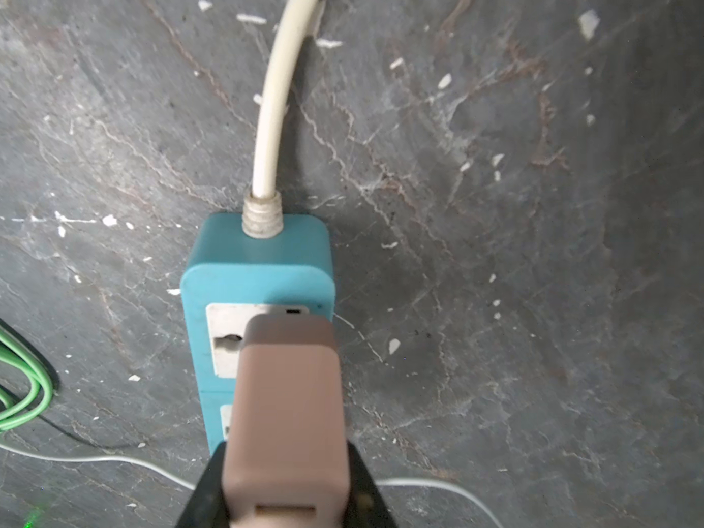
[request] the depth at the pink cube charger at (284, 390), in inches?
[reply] 3.1
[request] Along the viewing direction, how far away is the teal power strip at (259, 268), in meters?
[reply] 0.098
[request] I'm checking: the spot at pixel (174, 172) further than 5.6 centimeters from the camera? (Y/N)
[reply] Y.
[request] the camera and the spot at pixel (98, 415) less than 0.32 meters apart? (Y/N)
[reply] Y.
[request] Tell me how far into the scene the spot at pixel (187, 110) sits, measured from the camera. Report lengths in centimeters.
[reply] 9.9
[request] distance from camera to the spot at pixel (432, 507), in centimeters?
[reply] 26.4
